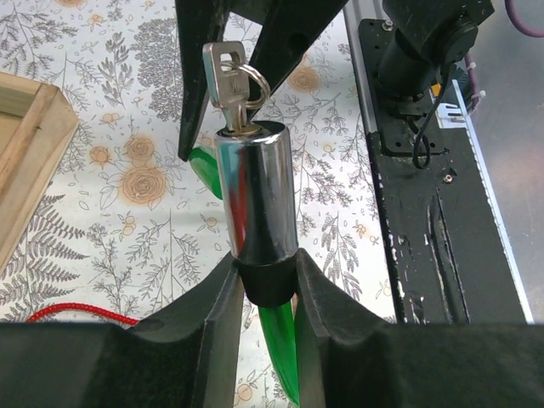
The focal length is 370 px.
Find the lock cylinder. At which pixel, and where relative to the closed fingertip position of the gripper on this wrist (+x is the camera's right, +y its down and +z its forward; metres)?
(252, 201), offset (-0.004, -0.021, -0.047)

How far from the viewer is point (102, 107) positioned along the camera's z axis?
15.25 inches

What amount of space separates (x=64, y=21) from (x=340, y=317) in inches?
19.53

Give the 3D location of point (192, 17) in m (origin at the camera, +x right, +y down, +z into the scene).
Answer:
(-0.029, -0.068, 0.134)

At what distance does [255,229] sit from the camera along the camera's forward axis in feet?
0.349

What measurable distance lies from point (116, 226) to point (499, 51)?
52.3cm

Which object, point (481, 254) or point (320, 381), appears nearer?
point (320, 381)

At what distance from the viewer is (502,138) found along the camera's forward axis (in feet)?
1.397

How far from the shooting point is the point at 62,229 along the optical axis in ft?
1.087

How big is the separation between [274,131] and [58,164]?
0.329m

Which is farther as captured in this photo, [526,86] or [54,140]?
[526,86]

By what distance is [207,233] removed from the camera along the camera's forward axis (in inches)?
13.58

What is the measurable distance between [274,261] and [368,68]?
1.277 ft

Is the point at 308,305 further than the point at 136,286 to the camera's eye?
No

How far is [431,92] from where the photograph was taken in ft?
1.467

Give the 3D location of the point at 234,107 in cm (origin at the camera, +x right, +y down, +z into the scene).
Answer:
(-1.0, -2.6, 10.0)

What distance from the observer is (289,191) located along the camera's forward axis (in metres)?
0.107

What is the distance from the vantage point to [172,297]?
319mm
